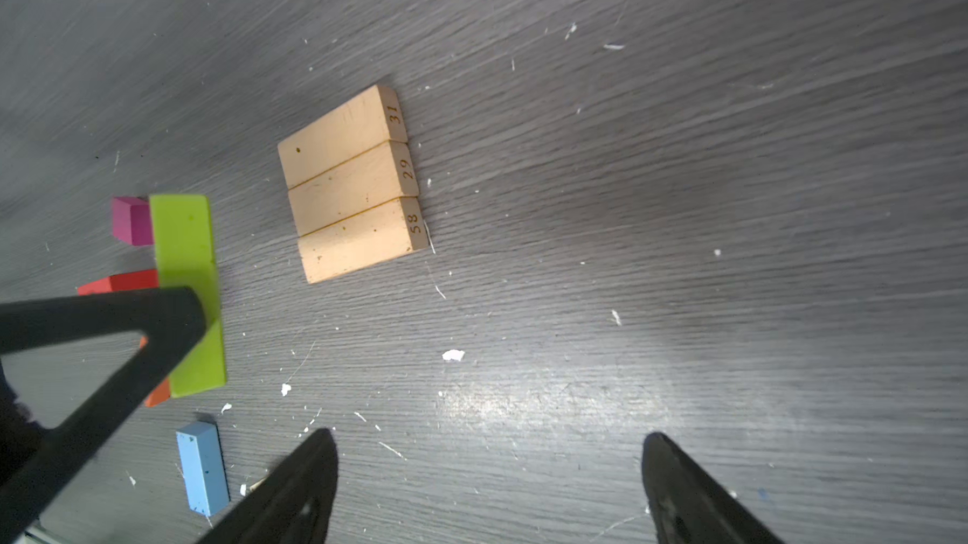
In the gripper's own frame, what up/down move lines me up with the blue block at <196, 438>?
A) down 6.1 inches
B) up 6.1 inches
A
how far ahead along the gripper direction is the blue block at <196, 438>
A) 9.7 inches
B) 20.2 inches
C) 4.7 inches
C
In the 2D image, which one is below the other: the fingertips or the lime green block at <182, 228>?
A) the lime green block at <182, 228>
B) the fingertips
B
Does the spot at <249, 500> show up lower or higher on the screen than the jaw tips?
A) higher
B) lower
B
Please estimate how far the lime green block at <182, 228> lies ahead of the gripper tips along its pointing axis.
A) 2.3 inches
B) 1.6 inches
B
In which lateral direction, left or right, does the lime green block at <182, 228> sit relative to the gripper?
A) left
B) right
A
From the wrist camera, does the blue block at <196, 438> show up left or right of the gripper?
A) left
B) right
A
